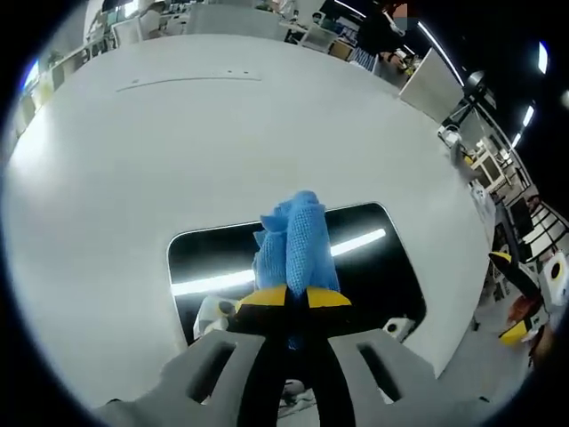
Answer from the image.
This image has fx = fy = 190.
Looking at this photo, what's the depth of the point at (303, 65)? A rough figure will do. Answer: ~18 inches
Which lies at the greater depth: the point at (324, 76) or the point at (261, 295)? Answer: the point at (324, 76)
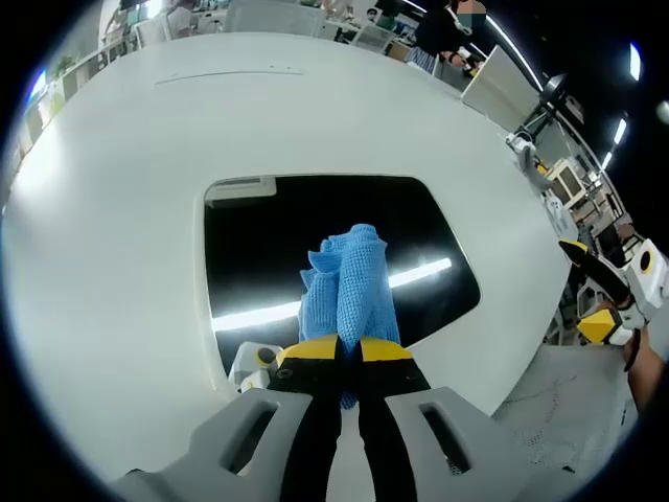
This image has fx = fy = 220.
Looking at this photo, what's the depth of the point at (453, 108)? A rough figure will do. Answer: ~23 inches
Which lies at the greater depth: the point at (461, 359) or the point at (474, 186)? Answer: the point at (474, 186)
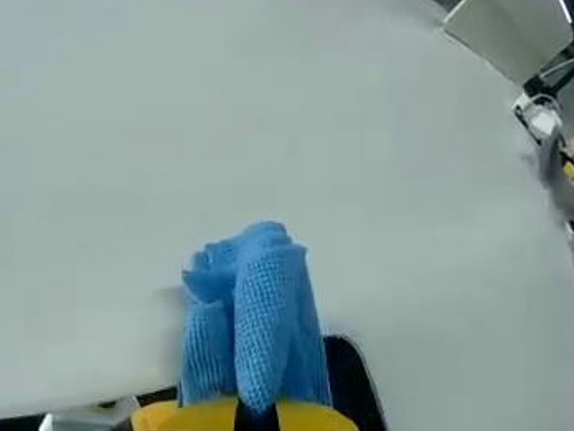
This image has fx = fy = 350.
Looking at this photo, what's the depth of the point at (414, 365)? A rough figure will do. Answer: ~7 inches
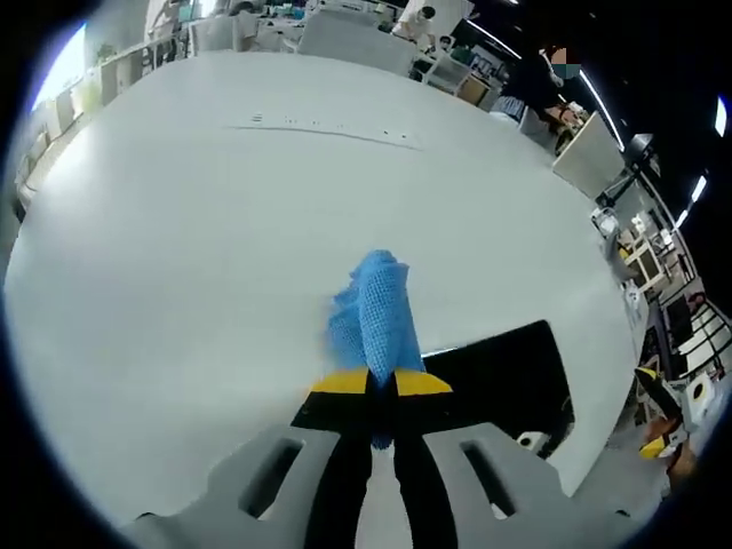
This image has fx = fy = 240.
Looking at this photo, what's the depth of the point at (208, 141)? A rough figure will do. Answer: ~9 inches
